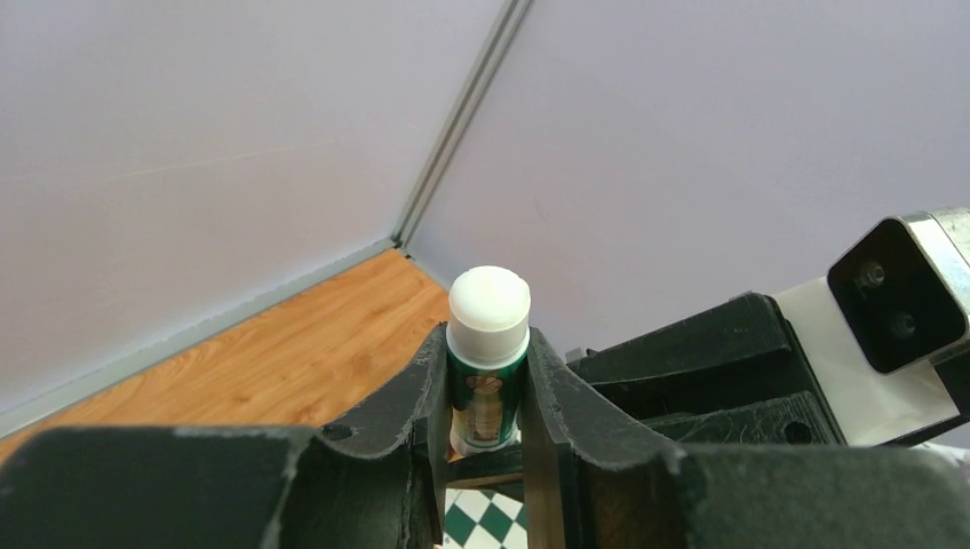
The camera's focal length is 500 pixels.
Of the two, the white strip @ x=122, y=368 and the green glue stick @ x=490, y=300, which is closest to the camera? The green glue stick.
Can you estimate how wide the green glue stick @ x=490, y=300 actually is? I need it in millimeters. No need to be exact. Approx. 17 millimeters.
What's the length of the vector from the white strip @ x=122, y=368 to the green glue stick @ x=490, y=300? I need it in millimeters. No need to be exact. Approx. 588 millimeters.
